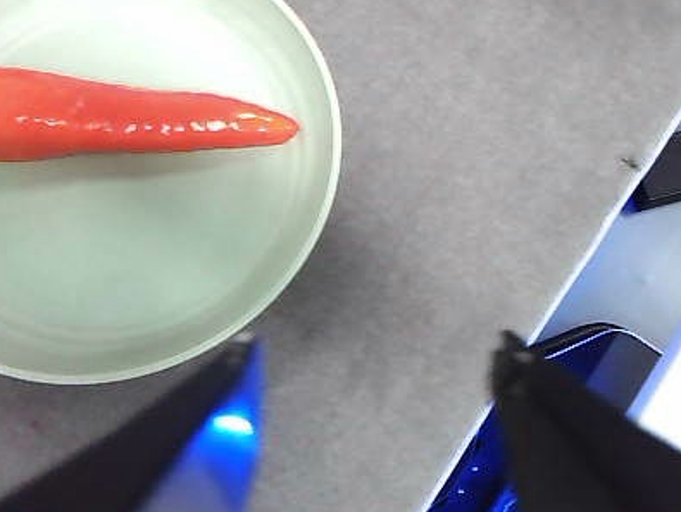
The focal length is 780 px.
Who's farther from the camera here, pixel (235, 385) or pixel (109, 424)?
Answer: Pixel (109, 424).
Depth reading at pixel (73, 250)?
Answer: 35.0 centimetres.
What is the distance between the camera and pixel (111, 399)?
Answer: 34.5 centimetres.
